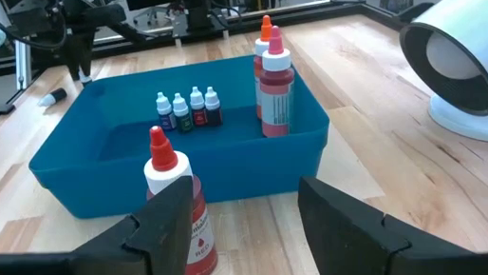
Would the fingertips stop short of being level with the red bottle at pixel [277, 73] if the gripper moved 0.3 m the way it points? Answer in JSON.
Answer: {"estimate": false}
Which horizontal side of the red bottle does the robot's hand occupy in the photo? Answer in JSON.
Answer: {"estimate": "left"}
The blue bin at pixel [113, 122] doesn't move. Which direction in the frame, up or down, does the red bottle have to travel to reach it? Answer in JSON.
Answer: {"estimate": "down"}
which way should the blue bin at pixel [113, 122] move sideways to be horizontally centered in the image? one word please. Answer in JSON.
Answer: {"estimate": "right"}
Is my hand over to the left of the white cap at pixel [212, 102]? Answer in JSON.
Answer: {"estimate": false}
